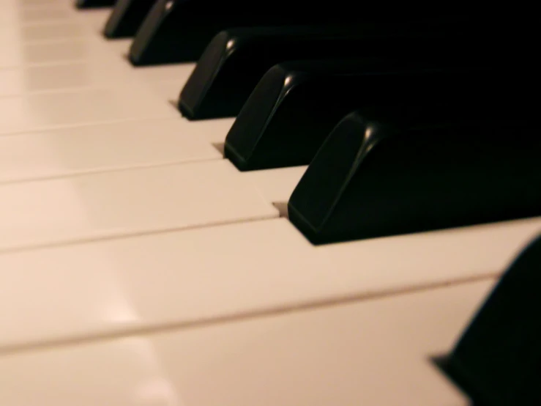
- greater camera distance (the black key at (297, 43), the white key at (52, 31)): the white key
